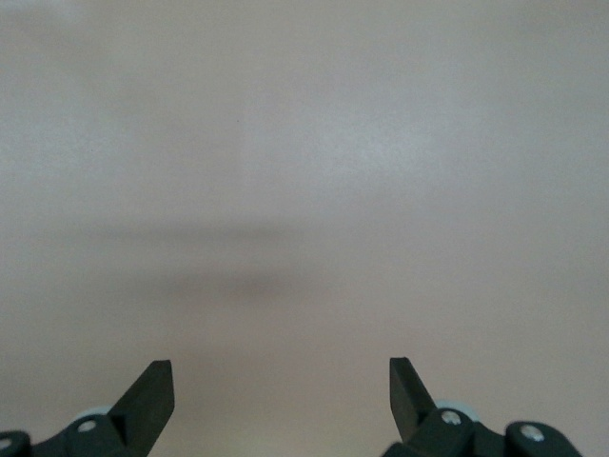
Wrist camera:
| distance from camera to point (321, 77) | 588 millimetres |
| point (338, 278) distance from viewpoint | 630 millimetres |
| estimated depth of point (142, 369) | 660 millimetres |
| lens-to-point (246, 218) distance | 620 millimetres |
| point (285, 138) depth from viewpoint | 602 millimetres |
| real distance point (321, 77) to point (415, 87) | 151 millimetres |
